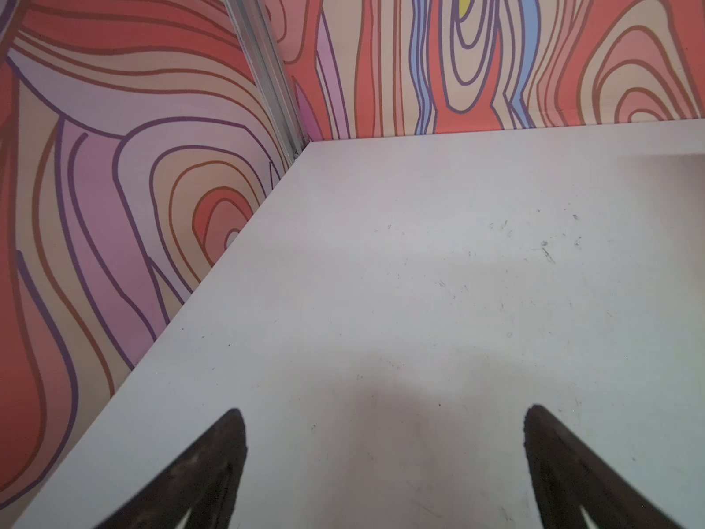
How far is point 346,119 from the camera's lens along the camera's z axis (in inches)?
18.35

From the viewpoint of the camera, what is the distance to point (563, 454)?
0.066 metres

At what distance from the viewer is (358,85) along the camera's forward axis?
0.427 metres

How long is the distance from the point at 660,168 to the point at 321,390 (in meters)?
0.354

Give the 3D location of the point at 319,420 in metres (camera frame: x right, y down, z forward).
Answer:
(-0.020, 0.090, 0.188)

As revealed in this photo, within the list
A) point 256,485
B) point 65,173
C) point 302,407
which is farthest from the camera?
point 65,173

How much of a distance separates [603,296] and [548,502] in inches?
6.66

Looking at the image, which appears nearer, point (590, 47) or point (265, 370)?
point (265, 370)

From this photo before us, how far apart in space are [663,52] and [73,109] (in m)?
0.575

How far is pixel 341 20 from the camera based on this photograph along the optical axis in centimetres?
38.3

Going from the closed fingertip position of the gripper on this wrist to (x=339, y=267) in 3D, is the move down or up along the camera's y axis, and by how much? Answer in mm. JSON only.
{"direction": "up", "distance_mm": 47}

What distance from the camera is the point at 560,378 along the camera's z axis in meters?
0.164

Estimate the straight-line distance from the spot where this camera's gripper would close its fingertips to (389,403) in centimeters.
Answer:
9.4

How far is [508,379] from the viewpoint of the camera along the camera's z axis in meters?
0.172

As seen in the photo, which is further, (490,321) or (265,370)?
(265,370)

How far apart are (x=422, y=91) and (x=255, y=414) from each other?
1.334ft

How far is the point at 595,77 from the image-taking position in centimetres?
32.4

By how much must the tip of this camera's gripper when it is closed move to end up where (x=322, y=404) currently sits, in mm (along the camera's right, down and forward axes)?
(-27, 34, 99)

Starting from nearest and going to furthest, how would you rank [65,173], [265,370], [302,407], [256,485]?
1. [256,485]
2. [302,407]
3. [265,370]
4. [65,173]

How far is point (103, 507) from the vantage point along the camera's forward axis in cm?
18.9

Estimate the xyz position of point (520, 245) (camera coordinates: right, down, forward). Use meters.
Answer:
(0.140, -0.015, 0.235)

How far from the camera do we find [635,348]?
162mm

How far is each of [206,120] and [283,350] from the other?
289 mm

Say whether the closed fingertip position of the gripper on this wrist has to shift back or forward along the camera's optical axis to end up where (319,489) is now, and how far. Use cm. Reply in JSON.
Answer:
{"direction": "forward", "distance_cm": 6.9}

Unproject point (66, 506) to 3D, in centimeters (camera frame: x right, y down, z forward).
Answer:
(-16.9, 13.5, 19.6)

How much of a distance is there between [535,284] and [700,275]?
0.105 metres

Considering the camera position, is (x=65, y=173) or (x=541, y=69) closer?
(x=65, y=173)
